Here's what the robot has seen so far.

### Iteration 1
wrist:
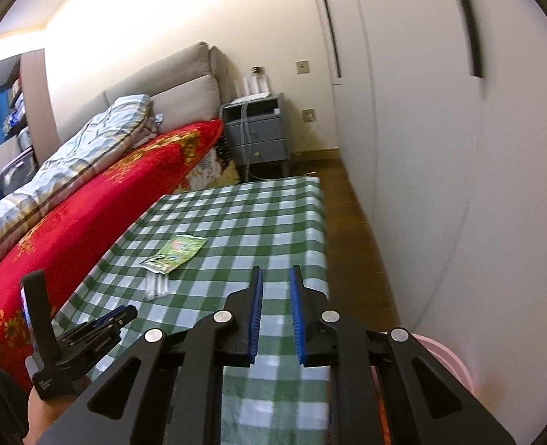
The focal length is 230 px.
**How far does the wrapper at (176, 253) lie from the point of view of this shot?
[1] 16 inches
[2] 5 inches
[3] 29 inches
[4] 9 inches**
[1] 16 inches

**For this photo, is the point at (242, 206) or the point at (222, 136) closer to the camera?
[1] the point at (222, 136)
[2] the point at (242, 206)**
[2] the point at (242, 206)

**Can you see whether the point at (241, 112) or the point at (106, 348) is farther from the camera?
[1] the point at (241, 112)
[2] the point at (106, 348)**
[1] the point at (241, 112)


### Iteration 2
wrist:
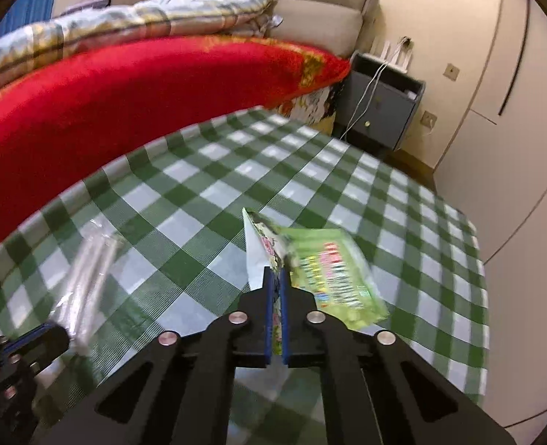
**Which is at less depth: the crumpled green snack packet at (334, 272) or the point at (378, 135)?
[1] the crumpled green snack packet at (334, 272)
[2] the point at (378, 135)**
[1] the crumpled green snack packet at (334, 272)

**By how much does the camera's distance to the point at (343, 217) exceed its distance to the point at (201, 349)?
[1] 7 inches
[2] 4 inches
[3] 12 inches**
[1] 7 inches

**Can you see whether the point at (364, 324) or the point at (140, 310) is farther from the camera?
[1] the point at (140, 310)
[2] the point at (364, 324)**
[2] the point at (364, 324)

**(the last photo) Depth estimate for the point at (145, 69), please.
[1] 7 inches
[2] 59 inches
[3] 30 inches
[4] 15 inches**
[1] 7 inches

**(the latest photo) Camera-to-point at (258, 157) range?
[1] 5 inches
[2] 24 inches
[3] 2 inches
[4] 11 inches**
[4] 11 inches

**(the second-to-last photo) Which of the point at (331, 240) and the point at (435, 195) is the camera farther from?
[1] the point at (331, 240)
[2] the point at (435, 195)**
[1] the point at (331, 240)

